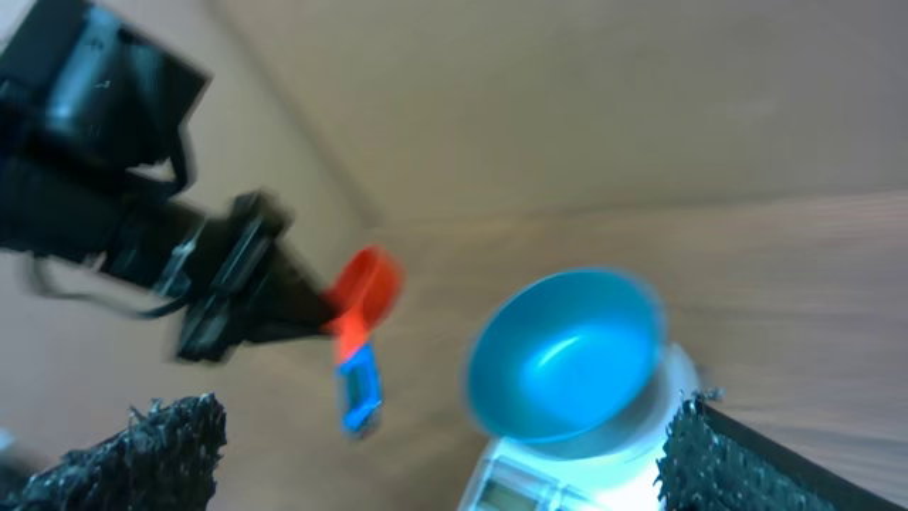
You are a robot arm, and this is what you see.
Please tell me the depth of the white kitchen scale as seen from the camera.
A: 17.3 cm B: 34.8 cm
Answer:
B
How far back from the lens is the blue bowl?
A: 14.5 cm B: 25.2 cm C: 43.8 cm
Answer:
C
